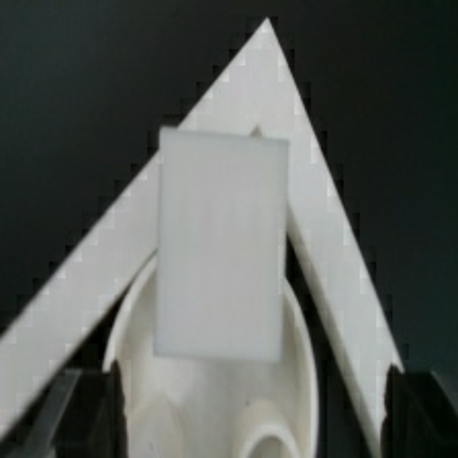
Operator: Tell me the width of the short white plastic block leg near (223,197) in the real world. Answer in cm.
Robot: 3.4
